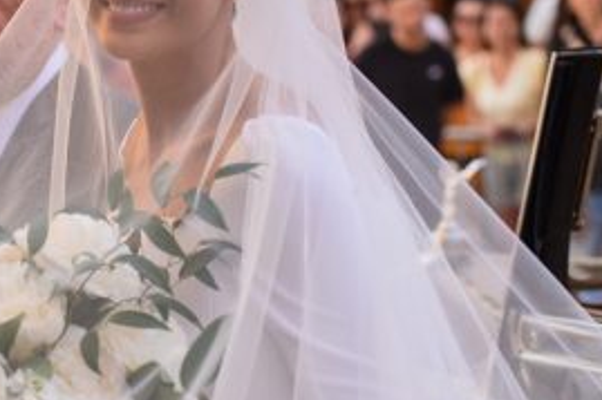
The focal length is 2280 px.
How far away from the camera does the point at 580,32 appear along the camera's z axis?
1159 centimetres

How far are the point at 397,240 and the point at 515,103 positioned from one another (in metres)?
10.7

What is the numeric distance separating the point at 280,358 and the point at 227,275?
0.12 metres

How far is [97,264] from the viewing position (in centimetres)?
271

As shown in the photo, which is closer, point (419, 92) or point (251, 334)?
point (251, 334)

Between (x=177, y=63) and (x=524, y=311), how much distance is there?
2.67 ft

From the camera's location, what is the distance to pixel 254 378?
2.73 m

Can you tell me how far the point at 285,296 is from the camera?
2737 mm

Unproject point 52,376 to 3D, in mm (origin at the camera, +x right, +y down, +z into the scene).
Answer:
(-290, 206, 2650)

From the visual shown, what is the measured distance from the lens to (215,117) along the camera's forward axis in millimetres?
2851

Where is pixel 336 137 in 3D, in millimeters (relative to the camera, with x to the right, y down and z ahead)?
(46, -80, 2936)

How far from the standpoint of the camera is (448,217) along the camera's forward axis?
3.30m

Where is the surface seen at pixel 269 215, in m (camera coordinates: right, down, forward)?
(-0.04, 0.02, 2.72)

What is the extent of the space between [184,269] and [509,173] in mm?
10616

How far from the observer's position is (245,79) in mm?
2874

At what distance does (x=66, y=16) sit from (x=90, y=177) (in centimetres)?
22

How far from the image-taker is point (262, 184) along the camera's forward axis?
2736 mm

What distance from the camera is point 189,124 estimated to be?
2.86 metres

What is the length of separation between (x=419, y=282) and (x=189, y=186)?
1.10 ft

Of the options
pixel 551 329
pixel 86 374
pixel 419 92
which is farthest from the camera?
pixel 419 92

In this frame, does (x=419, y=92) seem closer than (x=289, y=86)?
No

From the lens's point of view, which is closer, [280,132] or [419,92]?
[280,132]

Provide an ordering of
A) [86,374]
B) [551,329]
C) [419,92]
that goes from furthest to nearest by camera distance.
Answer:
[419,92]
[551,329]
[86,374]
